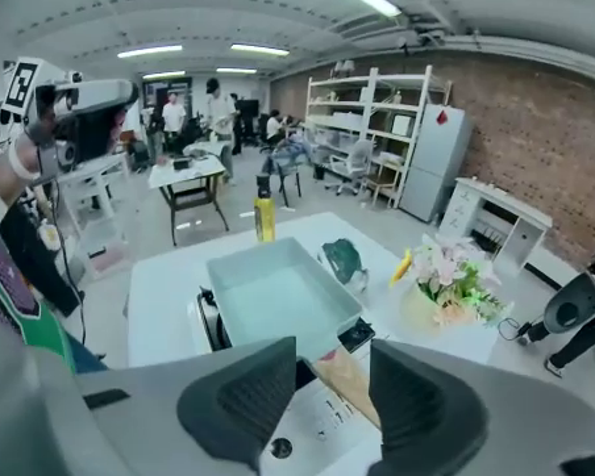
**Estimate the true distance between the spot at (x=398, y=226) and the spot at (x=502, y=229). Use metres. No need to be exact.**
1.49

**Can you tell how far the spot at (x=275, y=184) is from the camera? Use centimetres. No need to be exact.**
349

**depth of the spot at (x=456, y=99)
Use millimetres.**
1981

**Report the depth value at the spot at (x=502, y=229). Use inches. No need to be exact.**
71

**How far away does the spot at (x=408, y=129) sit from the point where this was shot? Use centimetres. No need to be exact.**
231

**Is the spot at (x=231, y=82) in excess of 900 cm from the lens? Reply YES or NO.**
NO

